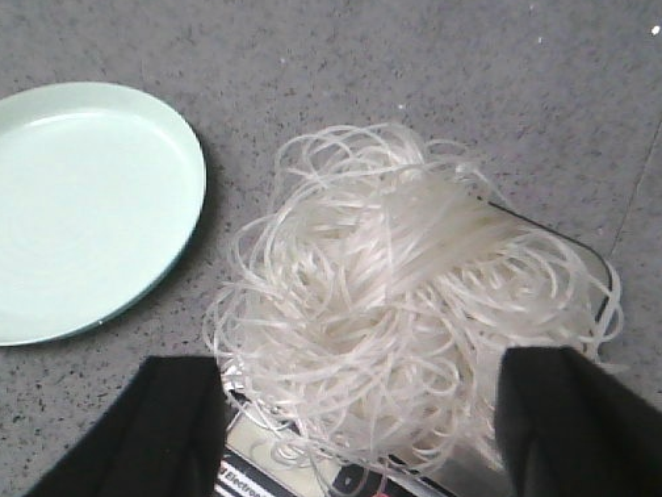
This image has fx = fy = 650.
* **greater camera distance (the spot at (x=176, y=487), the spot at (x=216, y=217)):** the spot at (x=216, y=217)
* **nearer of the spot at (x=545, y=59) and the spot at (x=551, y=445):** the spot at (x=551, y=445)
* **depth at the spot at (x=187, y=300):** 37 cm
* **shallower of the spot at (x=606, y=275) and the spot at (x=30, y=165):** the spot at (x=606, y=275)
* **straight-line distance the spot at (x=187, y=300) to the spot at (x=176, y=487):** 30 cm
